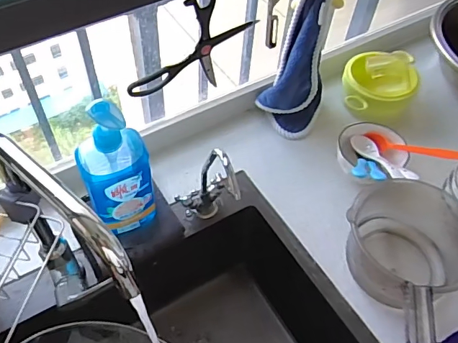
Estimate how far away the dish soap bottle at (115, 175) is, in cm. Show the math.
Edge pixels: (91, 102), (138, 228)
Physical span: about 18.7 cm
Span in the image = sqrt((138 - 91)^2 + (228 - 102)^2) = 134 px
Focal length: about 440 px
Depth = focal length * physical span / span in the image = 440 * 18.7 / 134 = 61.4 cm
